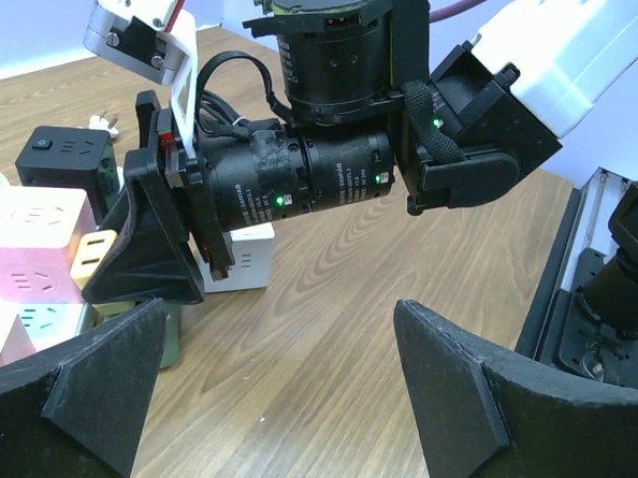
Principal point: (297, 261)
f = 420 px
Query: Express the yellow plug's location in a fingertip-centered frame whose axes match the camera (x right, y up, z backward). Units: mm.
Result: (-130, 28, -131)
